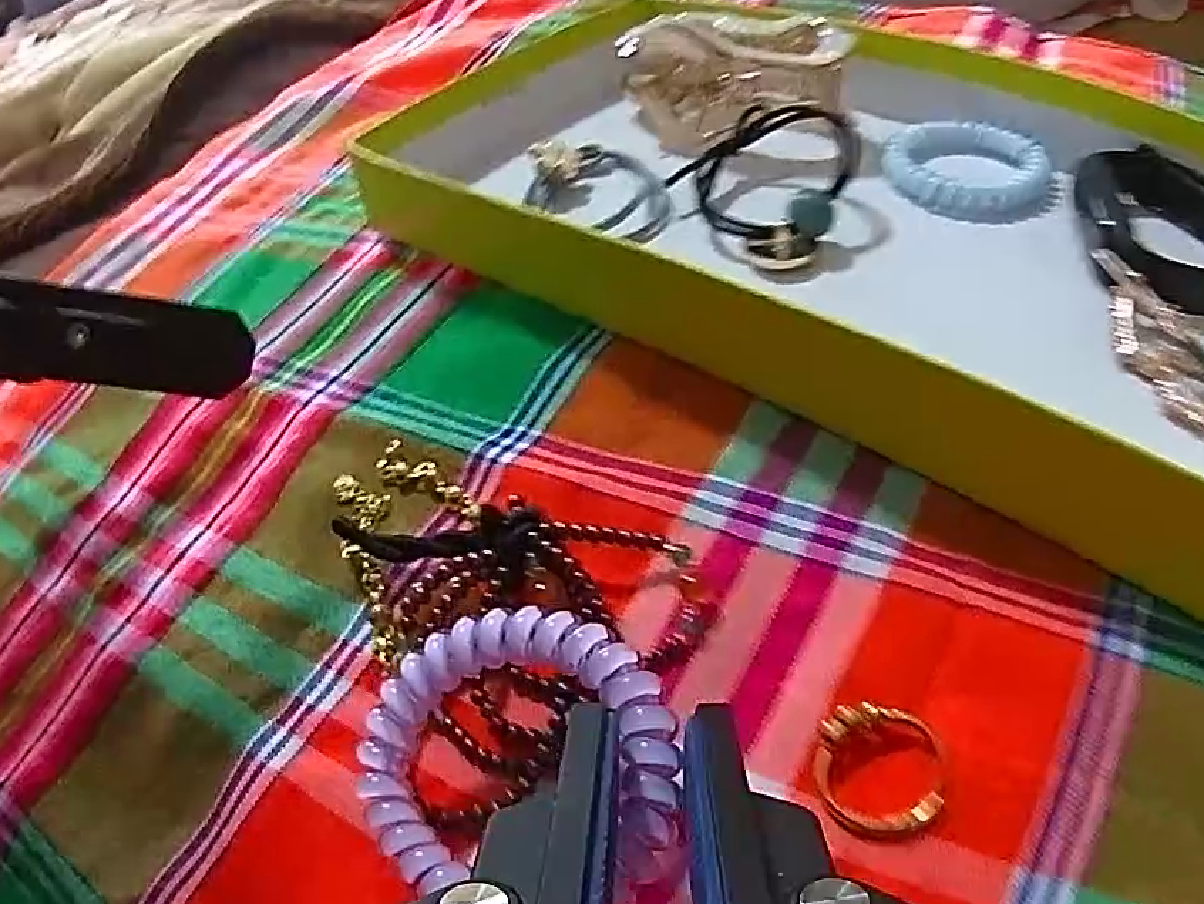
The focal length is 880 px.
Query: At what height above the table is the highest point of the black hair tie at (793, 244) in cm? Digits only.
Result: 2.1
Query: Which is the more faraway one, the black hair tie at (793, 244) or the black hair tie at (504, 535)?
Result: black hair tie at (793, 244)
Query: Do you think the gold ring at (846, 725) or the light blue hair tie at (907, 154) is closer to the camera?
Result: gold ring
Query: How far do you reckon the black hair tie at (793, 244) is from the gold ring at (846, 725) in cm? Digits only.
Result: 13.2
